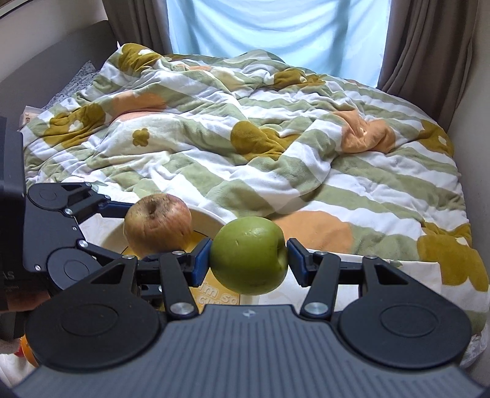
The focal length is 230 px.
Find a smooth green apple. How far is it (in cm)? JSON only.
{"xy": [249, 256], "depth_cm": 11.6}
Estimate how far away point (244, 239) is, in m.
0.12
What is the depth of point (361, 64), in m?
1.01
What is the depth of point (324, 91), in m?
0.79
